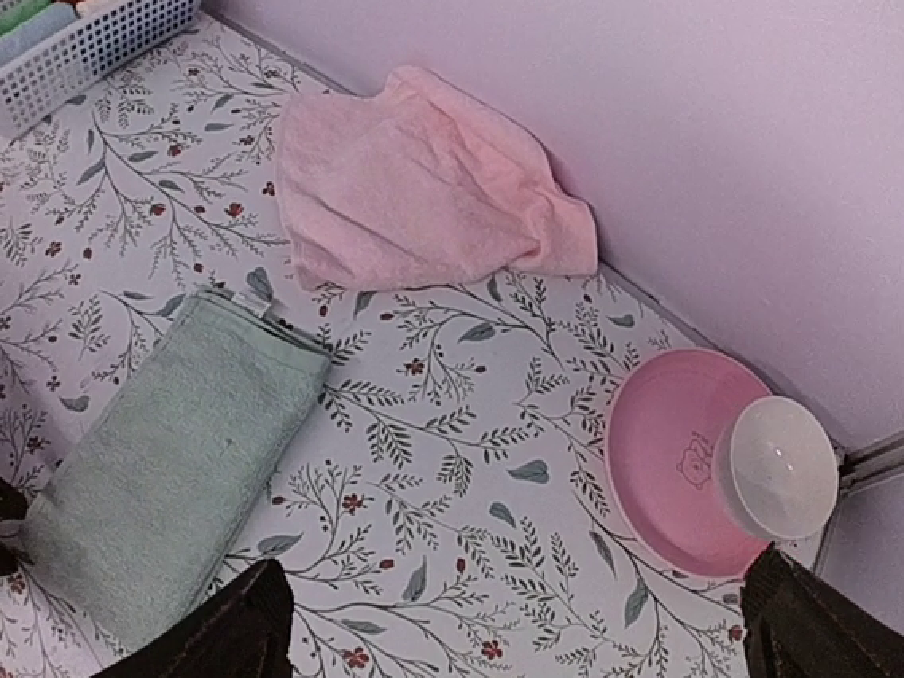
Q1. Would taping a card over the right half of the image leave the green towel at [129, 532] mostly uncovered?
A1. yes

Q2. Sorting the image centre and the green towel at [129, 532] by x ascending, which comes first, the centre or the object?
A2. the object

